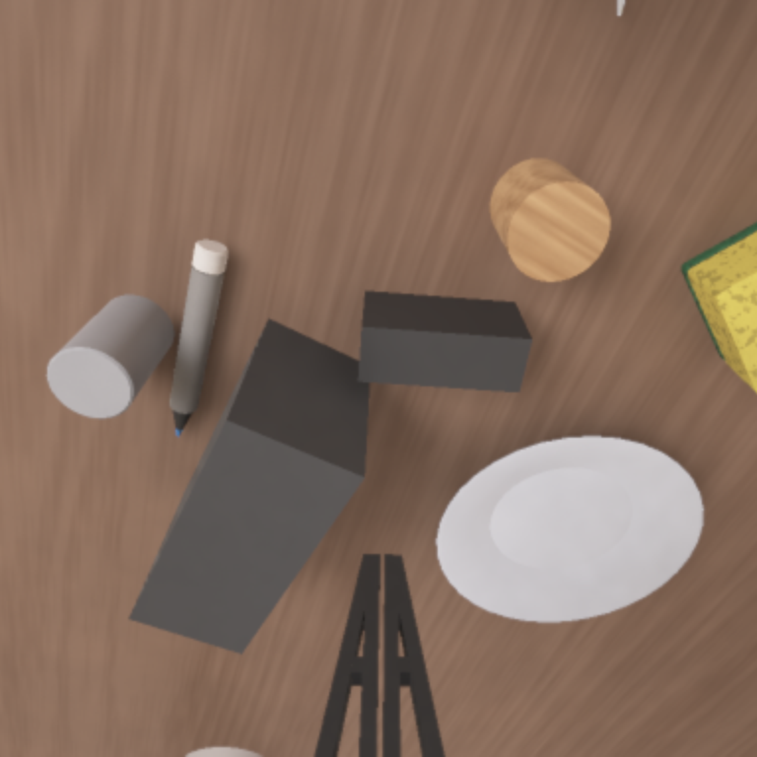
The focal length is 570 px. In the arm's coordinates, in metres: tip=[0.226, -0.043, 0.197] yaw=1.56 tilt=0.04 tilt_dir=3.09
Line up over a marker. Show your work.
Marker: pixel (198, 328)
Where the gripper would land: (384, 355)
Gap right in the image ≈ -0.086 m
Gap up in the image ≈ -0.001 m
Image right, in the arm's axes = (cos(yaw), sin(yaw)) = (cos(1.56), sin(1.56)) = (0.011, 1.000)
Image up, in the arm's axes = (-sin(yaw), cos(yaw)) = (-1.000, 0.011)
Move = gap right × image right + gap up × image up = -0.086 × (0.011, 1.000) + (-0.001) × (-1.000, 0.011) = (0.000, -0.086) m
New position = tip + move = (0.226, -0.043) + (0.000, -0.086) = (0.226, -0.129) m
Length of the move = √(0.000² + (-0.086)²) = 0.086 m
Lined up before the move (within 0.02 m)? 0.086 ≥ 0.02, so no
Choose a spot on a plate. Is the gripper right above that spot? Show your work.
Plate: pixel (570, 529)
Where the gripper would land: (384, 355)
Gap right in the image ≈ 0.112 m
Gap up in the image ≈ -0.137 m
Image right, in the arm's axes = (cos(yaw), sin(yaw)) = (cos(1.56), sin(1.56)) = (0.011, 1.000)
Image up, in the arm's axes = (-sin(yaw), cos(yaw)) = (-1.000, 0.011)
Move = gap right × image right + gap up × image up = 0.112 × (0.011, 1.000) + (-0.137) × (-1.000, 0.011) = (0.138, 0.110) m
New position = tip + move = (0.226, -0.043) + (0.138, 0.110) = (0.364, 0.067) m
Length of the move = √(0.138² + 0.110²) = 0.176 m
Lined up (within 0.02 m)? 0.176 ≥ 0.02, so no
